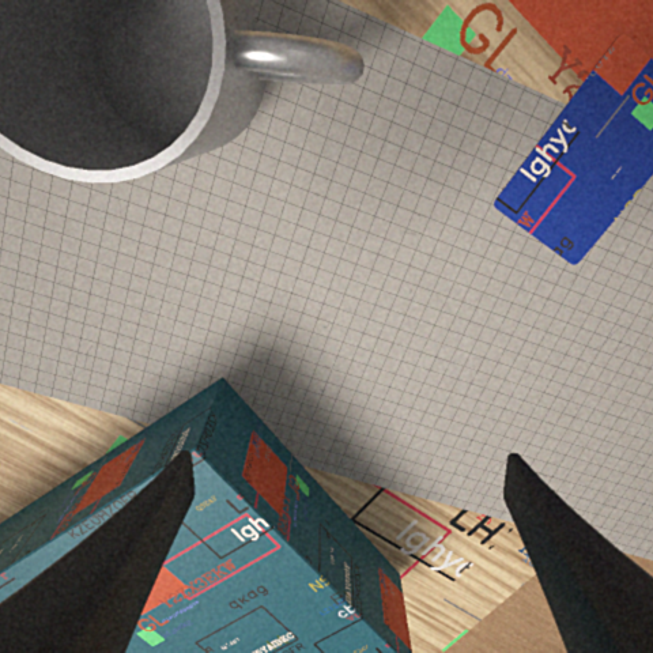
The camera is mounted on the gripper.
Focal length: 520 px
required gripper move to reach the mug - left: 9.3 centimetres, up: 11.5 centimetres and forward: 10.4 centimetres
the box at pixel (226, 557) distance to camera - 23.3 centimetres
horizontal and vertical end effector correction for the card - right: 11.2 centimetres and up: 8.7 centimetres
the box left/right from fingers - left: 5.6 centimetres
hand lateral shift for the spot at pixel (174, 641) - left: 8.6 centimetres
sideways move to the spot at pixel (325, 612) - left: 1.3 centimetres
